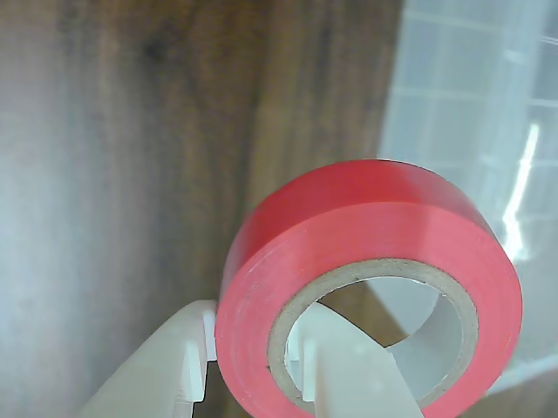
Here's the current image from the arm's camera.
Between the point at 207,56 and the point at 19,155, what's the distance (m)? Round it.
Roughly 0.09 meters.
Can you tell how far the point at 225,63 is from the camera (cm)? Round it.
16 centimeters from the camera.
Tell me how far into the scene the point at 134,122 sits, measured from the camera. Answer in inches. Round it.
Approximately 6 inches.
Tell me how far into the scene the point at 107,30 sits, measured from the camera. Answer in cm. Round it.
About 14 centimeters.
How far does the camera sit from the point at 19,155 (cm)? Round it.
15 centimeters, roughly.
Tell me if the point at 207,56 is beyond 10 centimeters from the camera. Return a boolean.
True
